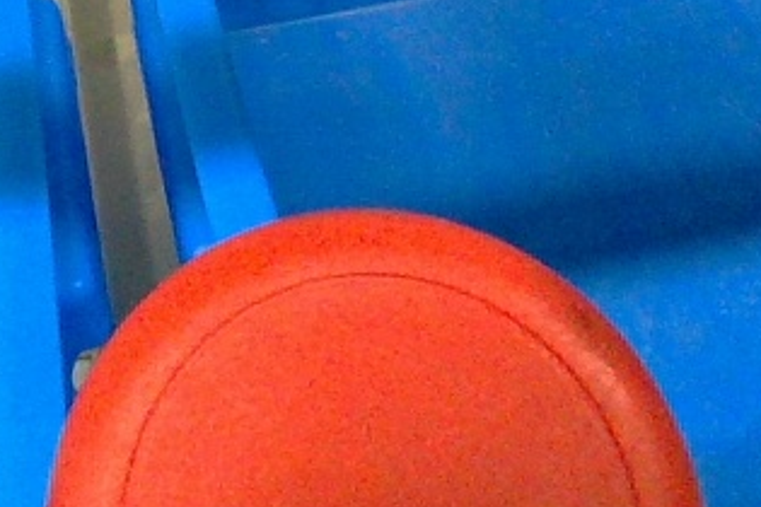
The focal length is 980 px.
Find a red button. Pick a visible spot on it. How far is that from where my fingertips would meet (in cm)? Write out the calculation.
Where the fingertips would meet: at (325, 355), depth ~ 10.0 cm
Red button: at (368, 455), depth ~ 6.6 cm
Forward = object depth - fingertip depth = 6.6 - 10.0 = -3.4 cm
Right of the fingertips ~ 0.0 cm
Down from the fingertips ~ -0.1 cm
Total distance = sqrt(forward**2 + right**2 + down**2) = sqrt((-3.4)**2 + 0.0**2 + (-0.1)**2) = 3.4 cm
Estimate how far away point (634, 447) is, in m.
0.059
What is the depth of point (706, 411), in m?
0.353
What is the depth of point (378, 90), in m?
0.443
